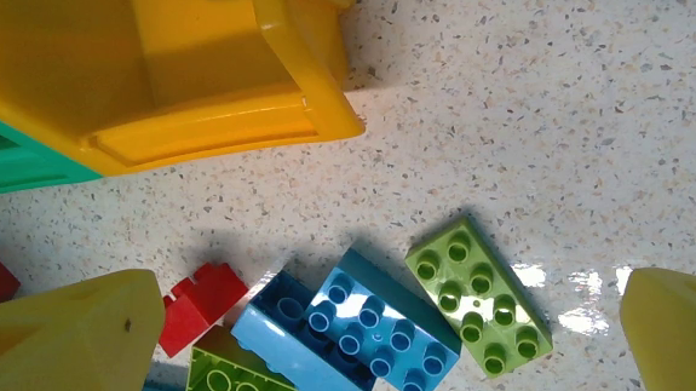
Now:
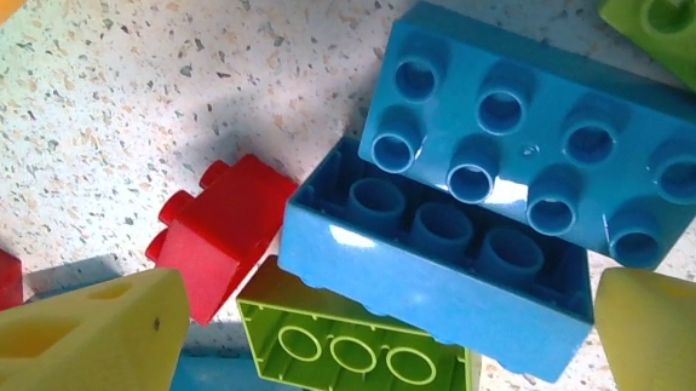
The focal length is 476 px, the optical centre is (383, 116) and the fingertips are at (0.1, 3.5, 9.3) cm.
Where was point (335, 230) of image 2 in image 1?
[267, 322]
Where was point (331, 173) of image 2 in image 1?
[271, 290]
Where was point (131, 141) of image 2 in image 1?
[153, 232]
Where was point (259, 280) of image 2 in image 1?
[208, 337]
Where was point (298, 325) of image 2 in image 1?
[223, 370]
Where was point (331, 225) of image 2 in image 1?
[265, 319]
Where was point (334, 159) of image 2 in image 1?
[274, 283]
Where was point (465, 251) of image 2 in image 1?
[324, 348]
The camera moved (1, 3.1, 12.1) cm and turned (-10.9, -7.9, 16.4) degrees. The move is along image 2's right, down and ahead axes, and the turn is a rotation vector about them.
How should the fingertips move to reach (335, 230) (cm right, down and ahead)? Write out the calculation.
Same point in image 1: (267, 322)
Lens distortion: small
With the camera's turn undone = (267, 322) rotated by (10.9, 7.9, -16.4) degrees = (384, 233)
Parallax in x = 384 - 335 = 49 px
Pixels from centre = 384 - 383 = 1 px
Depth = (focal length * move right - pixels from centre * move ahead) / parallax = (476 * 1 - 1 * 12.1) / 49 = (476 - 12.1) / 49 = 463.9 / 49 = 9.5 cm
Right of the camera = (x - centre x) * depth / focal length = (335 - 383) * 9.5 / 476 = -1.0 cm
Down from the camera = (y - centre y) * depth / focal length = (230 - 116) * 9.5 / 476 = 2.3 cm
From the fingertips = (right, down, depth) - fingertips = (-1.0, 2.3, 9.5) - (0.1, 3.5, 9.3) = (-1.1, -1.2, 0.2) cm
Between the fingers? maybe
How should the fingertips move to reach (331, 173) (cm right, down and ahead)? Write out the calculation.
Same point in image 1: (271, 290)
Lens distortion: small
With the camera's turn undone = (271, 290) rotated by (10.9, 7.9, -16.4) degrees = (379, 206)
Parallax in x = 379 - 331 = 48 px
Pixels from centre = 379 - 383 = -4 px
Depth = (focal length * move right - pixels from centre * move ahead) / parallax = (476 * 1 - (-4) * 12.1) / 48 = (476 - (-48.4)) / 48 = 524.4 / 48 = 10.9 cm
Right of the camera = (x - centre x) * depth / focal length = (331 - 383) * 10.9 / 476 = -1.2 cm
Down from the camera = (y - centre y) * depth / focal length = (173 - 116) * 10.9 / 476 = 1.3 cm
From the fingertips = (right, down, depth) - fingertips = (-1.2, 1.3, 10.9) - (0.1, 3.5, 9.3) = (-1.3, -2.2, 1.6) cm
Between the fingers? no
